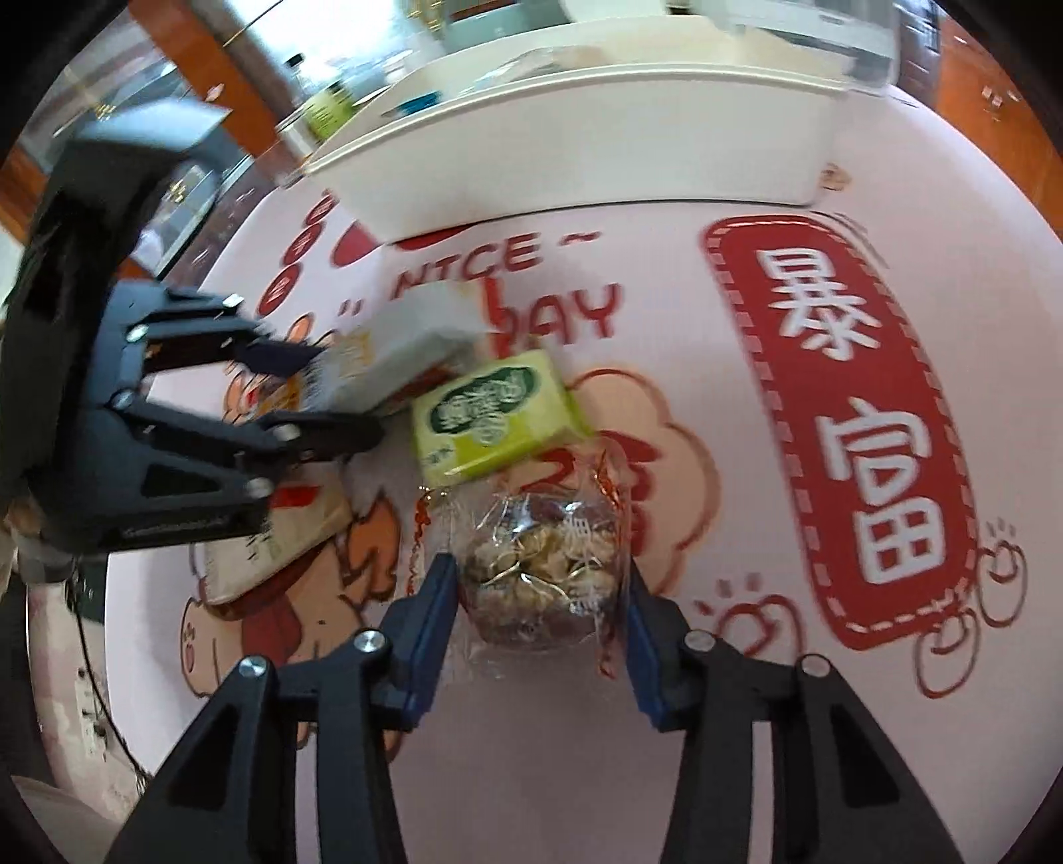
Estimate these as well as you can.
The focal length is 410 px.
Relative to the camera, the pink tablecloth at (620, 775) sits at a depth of 10.3 centimetres.
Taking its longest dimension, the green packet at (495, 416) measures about 6.2 centimetres.
